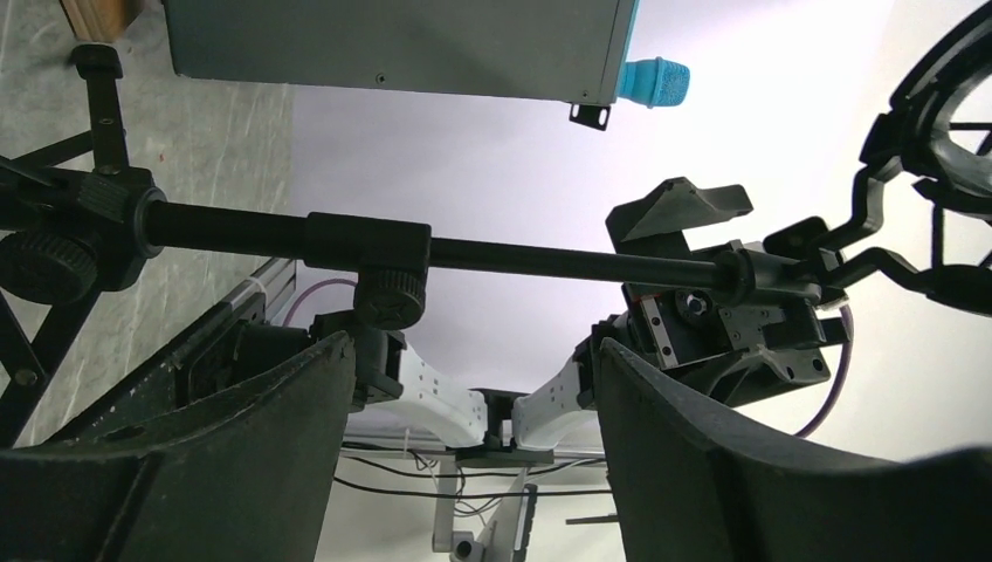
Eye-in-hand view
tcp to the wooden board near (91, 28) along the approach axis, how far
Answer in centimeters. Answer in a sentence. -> Moving straight along its axis, the tool tip reaches the level of the wooden board near (91, 28) after 14 centimetres.
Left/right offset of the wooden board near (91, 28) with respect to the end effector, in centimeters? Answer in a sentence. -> The lateral shift required before the jaws line up with the wooden board near (91, 28) is 17 centimetres to the left.
